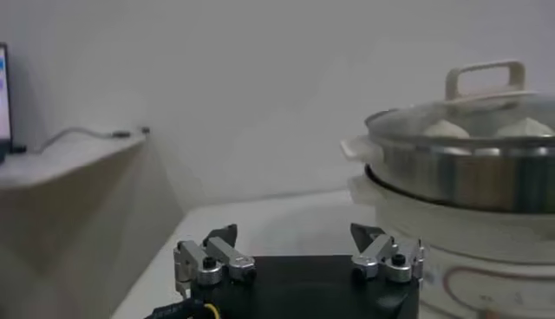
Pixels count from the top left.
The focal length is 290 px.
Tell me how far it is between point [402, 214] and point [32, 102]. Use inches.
Approximately 36.4 in.

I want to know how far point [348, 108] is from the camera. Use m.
Maybe 0.705 m.

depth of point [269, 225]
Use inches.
Maybe 24.6 in.

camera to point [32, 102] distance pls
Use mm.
751 mm from the camera.

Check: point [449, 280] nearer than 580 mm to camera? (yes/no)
yes

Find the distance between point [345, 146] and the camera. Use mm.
Roughly 400 mm.

